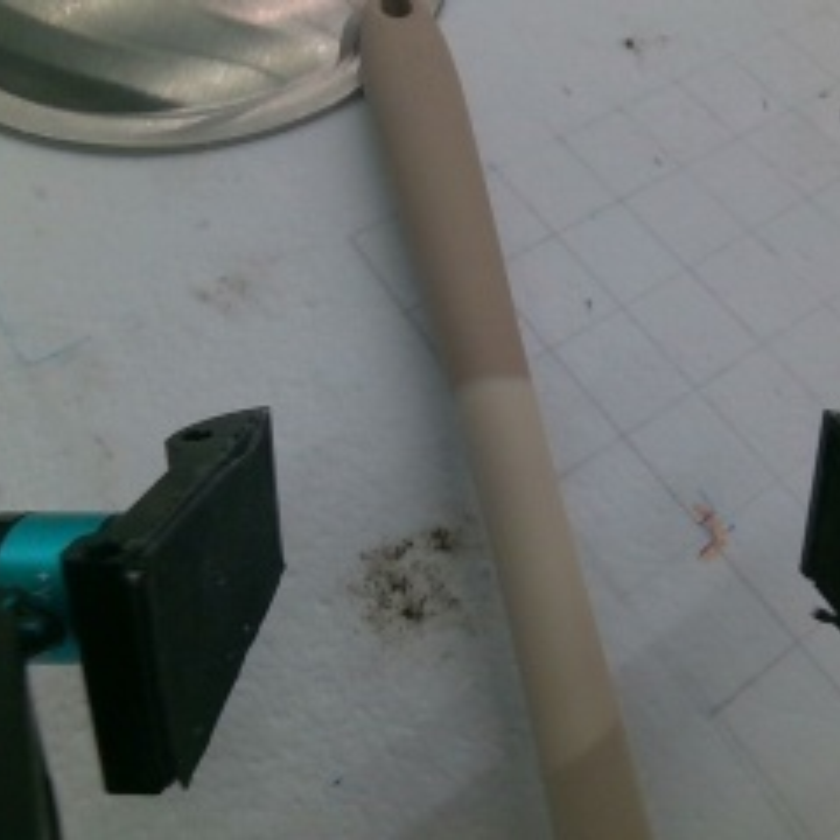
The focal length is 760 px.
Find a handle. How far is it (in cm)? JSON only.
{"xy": [411, 78], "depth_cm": 17.4}
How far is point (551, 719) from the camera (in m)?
0.118
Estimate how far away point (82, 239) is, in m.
0.165
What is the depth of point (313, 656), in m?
0.127
